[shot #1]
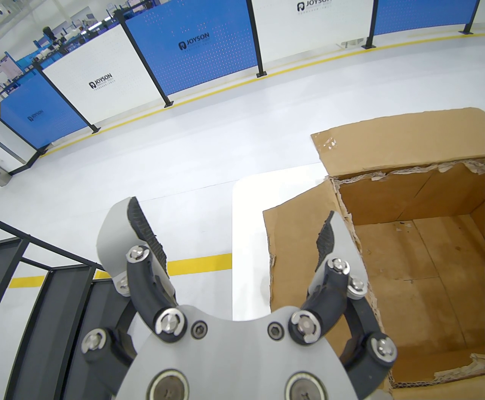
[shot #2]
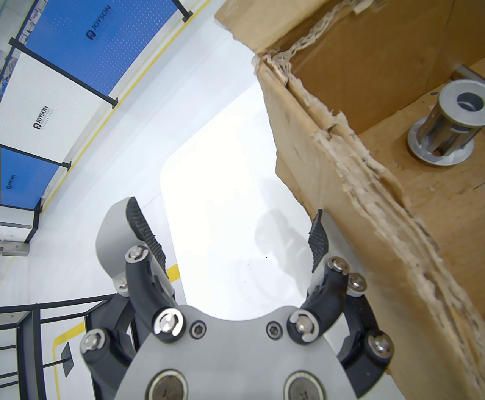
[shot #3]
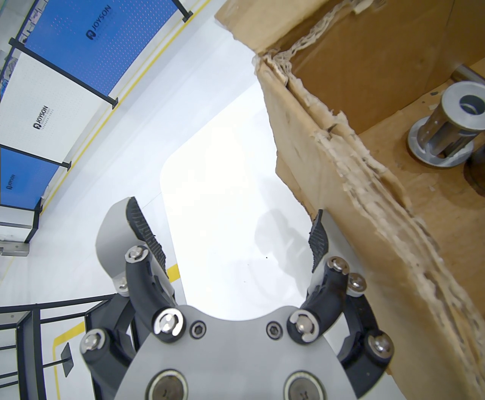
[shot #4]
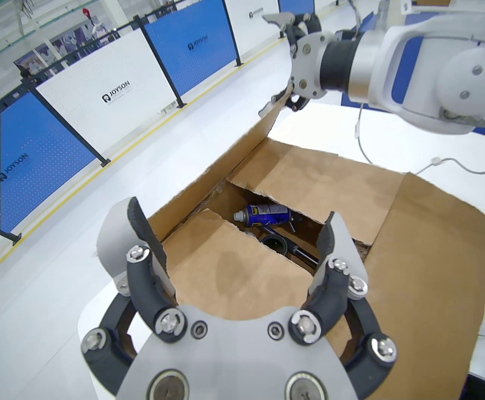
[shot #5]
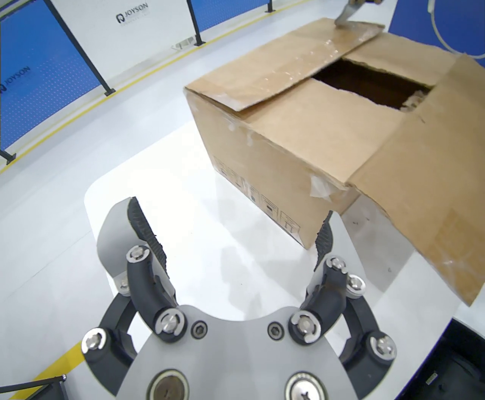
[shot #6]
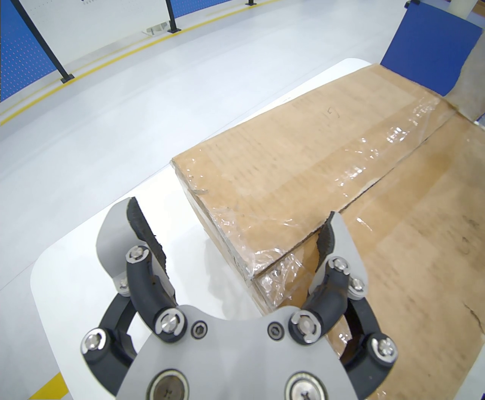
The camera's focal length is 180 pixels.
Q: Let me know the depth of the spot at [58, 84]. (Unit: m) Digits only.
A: 1.78
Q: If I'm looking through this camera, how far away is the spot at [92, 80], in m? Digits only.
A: 1.81
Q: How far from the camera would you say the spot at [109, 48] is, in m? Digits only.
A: 2.02
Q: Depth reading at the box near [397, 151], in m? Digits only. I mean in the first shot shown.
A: 0.25
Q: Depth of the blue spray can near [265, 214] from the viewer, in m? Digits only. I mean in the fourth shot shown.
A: 0.36
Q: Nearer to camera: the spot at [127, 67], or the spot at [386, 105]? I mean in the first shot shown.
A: spot at [386, 105]
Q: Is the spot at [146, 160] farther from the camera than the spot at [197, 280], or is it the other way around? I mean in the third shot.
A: spot at [146, 160]
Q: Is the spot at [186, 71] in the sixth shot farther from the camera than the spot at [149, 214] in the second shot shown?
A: Yes.
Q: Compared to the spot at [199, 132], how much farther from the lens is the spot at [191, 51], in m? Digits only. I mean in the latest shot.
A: 0.64
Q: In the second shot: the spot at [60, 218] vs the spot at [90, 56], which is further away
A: spot at [60, 218]
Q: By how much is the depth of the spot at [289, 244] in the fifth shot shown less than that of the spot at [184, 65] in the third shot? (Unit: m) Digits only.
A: 1.45
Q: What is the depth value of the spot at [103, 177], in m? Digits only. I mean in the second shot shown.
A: 2.06
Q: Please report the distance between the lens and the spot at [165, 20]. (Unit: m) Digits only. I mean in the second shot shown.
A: 1.90
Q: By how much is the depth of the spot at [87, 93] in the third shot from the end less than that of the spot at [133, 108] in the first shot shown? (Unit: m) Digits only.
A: 0.69
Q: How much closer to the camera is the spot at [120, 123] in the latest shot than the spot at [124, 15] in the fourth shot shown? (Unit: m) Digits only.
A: 0.54
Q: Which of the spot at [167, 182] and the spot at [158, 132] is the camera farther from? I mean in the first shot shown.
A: spot at [158, 132]
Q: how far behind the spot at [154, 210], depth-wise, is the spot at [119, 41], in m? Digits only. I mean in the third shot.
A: 0.41
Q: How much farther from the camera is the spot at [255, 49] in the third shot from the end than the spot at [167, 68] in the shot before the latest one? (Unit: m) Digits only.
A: 1.12
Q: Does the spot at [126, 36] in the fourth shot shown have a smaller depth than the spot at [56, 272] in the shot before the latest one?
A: No.
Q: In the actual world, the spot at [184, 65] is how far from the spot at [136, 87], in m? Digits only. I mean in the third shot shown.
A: 0.84
